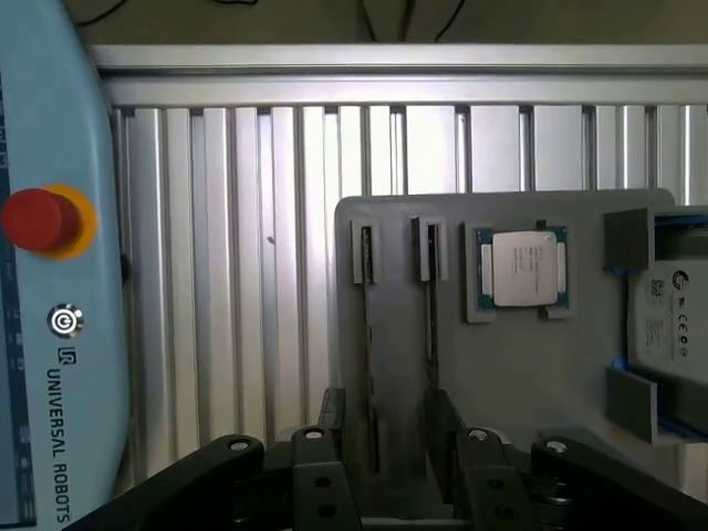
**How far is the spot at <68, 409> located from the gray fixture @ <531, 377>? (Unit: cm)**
25.5cm

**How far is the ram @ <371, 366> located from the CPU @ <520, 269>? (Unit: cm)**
10.2cm

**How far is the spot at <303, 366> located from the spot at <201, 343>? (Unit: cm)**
6.2cm

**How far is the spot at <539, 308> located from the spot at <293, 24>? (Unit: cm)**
108.9cm

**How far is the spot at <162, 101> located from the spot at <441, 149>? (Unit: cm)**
16.9cm

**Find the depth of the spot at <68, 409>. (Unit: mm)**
218mm

